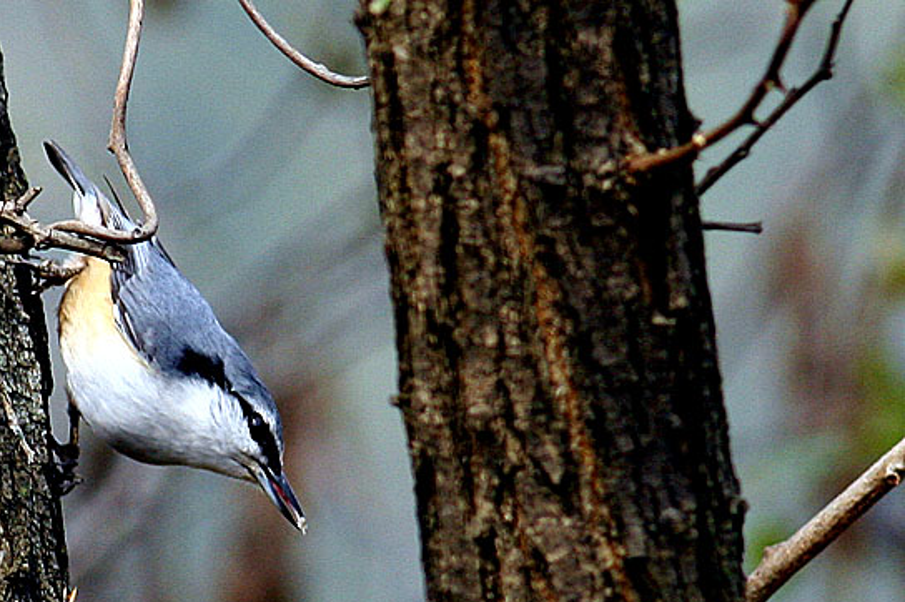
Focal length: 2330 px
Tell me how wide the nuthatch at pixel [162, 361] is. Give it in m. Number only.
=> 0.055
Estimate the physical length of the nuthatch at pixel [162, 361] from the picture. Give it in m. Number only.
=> 0.134
